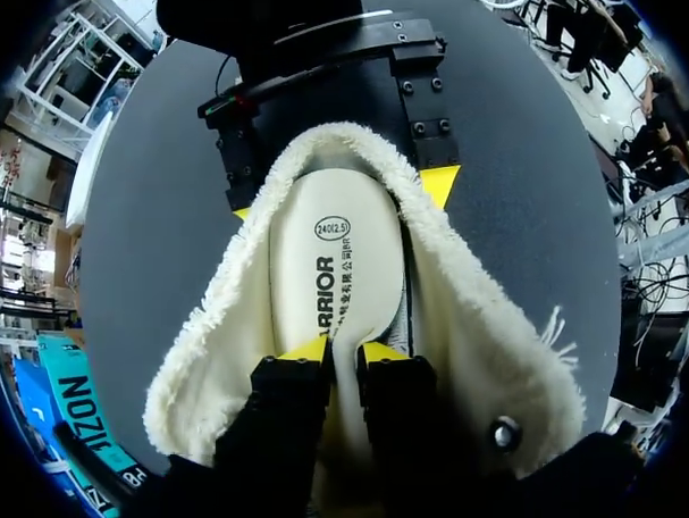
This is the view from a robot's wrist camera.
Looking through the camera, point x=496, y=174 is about 4.8 in away.
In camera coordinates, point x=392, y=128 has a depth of 5.4 in.
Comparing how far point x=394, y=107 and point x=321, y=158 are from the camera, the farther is point x=394, y=107.
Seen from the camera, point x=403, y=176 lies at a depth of 3.3 in.
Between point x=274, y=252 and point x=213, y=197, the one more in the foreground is point x=274, y=252.
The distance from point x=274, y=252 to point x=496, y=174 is 5.5 in.
